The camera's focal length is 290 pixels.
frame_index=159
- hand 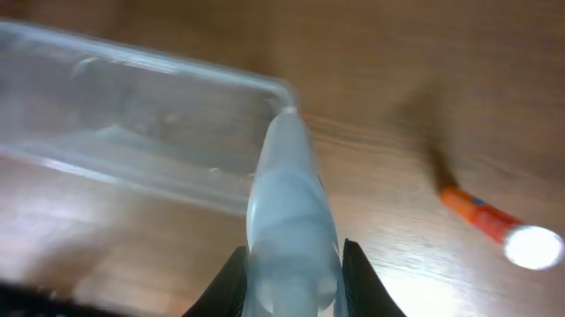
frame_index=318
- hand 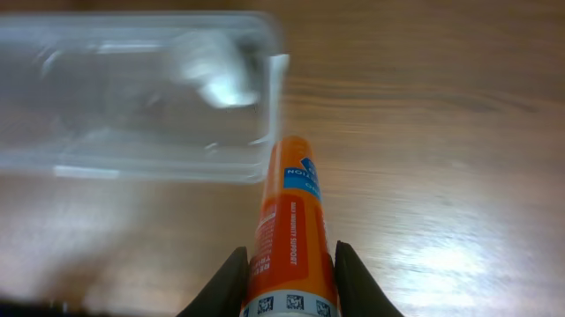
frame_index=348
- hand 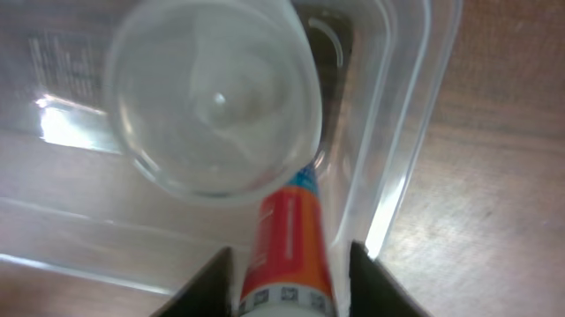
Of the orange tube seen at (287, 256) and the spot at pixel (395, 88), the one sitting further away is the spot at pixel (395, 88).
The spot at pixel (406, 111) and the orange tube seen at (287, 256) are 5.1 in apart.
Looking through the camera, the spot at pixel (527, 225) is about 7.6 in away.
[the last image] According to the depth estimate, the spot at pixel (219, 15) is 6.3 in from the camera.
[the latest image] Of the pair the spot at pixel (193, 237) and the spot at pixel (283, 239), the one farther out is the spot at pixel (193, 237).
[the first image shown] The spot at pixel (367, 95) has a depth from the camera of 13.5 in.
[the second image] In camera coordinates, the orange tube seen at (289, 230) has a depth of 3.7 in.
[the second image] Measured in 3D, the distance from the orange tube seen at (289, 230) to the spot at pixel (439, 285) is 13.4 in.
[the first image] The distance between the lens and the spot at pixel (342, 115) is 13.8 in.
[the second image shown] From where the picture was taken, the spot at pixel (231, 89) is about 8.8 in away.
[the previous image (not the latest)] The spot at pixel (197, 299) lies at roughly 2.4 in from the camera.
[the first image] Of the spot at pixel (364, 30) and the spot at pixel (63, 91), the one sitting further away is the spot at pixel (63, 91).
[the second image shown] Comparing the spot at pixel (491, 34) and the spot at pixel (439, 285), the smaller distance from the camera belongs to the spot at pixel (491, 34).
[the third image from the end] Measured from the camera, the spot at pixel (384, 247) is 14.5 in away.
